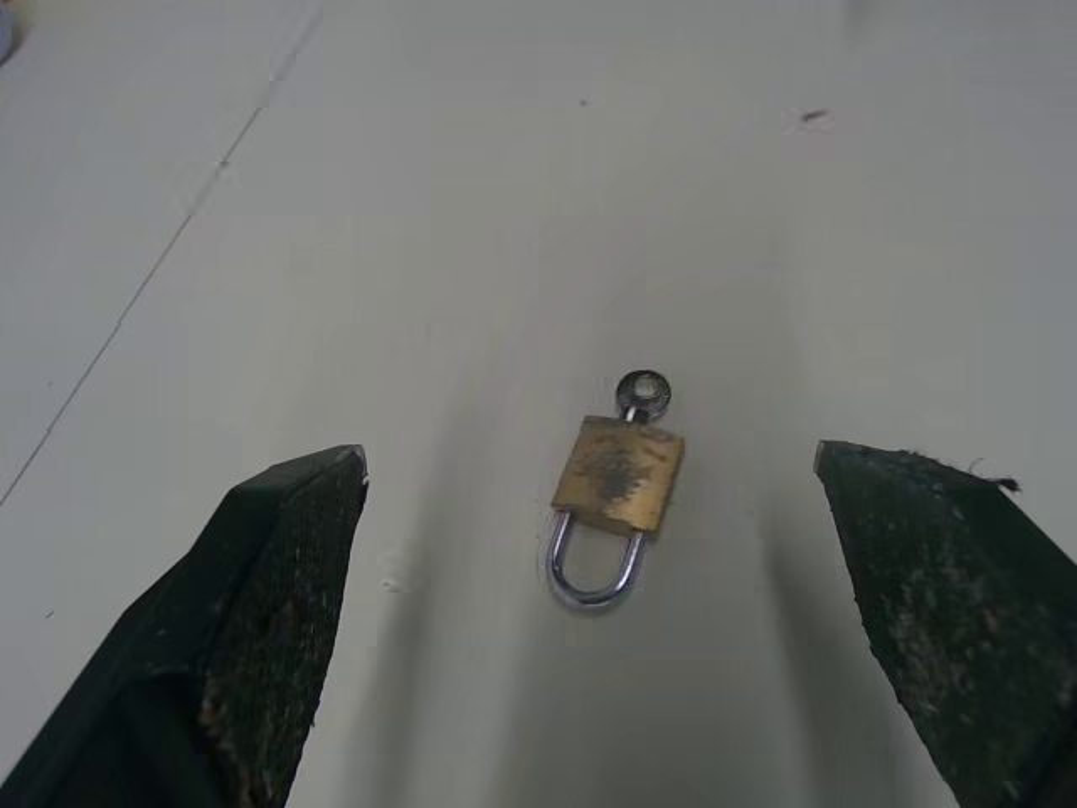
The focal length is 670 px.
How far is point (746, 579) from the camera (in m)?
0.134
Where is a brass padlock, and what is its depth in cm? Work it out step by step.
Pixel: (618, 475)
Edges: (569, 605), (659, 376)
Apparent size = √((659 - 569)² + (605 - 376)²) = 246 px
True size ≈ 5.8 cm
Distance from the camera = focal length · true size / apparent size = 670 · 5.8 / 246 = 15.8 cm
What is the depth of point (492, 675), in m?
0.139
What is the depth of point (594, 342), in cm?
17.4
